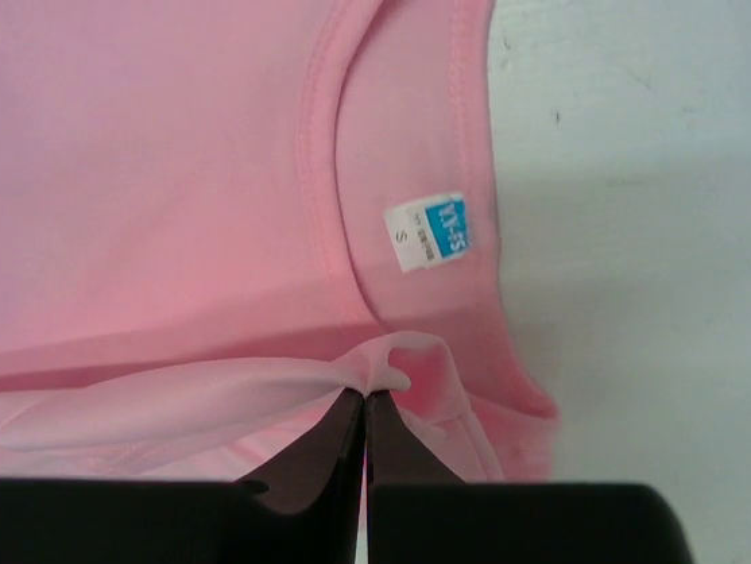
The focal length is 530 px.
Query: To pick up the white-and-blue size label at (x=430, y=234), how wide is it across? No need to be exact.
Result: 3 cm
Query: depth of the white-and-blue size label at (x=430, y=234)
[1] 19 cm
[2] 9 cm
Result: 1
